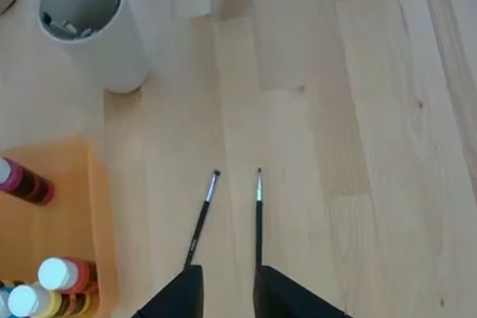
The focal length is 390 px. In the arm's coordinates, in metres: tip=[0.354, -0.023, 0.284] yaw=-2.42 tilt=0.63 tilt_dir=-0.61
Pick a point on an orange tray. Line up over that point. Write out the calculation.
Orange tray: at (19, 233)
Where the gripper would land: (252, 306)
Error right in the image: about -0.266 m
Error up in the image: about 0.085 m
Image right, in the arm's axes = (cos(yaw), sin(yaw)) = (cos(-2.42), sin(-2.42)) = (-0.751, -0.661)
Image up, in the arm's axes = (-sin(yaw), cos(yaw)) = (0.661, -0.751)
Move = error right * image right + error up * image up = -0.266 * (-0.751, -0.661) + 0.085 * (0.661, -0.751) = (0.256, 0.112) m
New position = tip + move = (0.354, -0.023) + (0.256, 0.112) = (0.610, 0.089) m
Length of the move = sqrt(0.256^2 + 0.112^2) = 0.279 m
Lined up already (within 0.02 m)? 0.279 >= 0.02, so no
